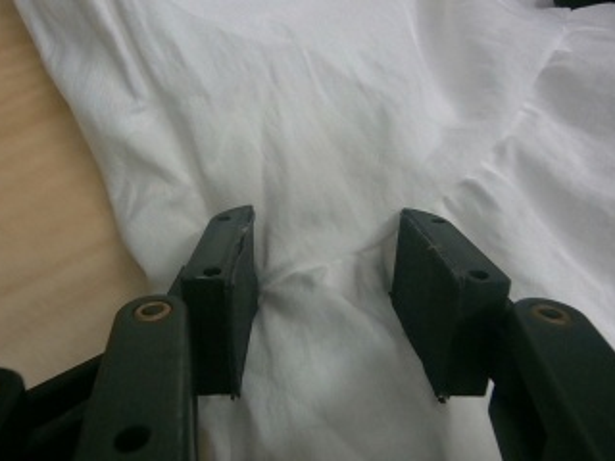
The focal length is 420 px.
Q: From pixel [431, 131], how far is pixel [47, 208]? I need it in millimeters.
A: 125
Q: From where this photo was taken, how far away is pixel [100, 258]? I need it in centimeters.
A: 11
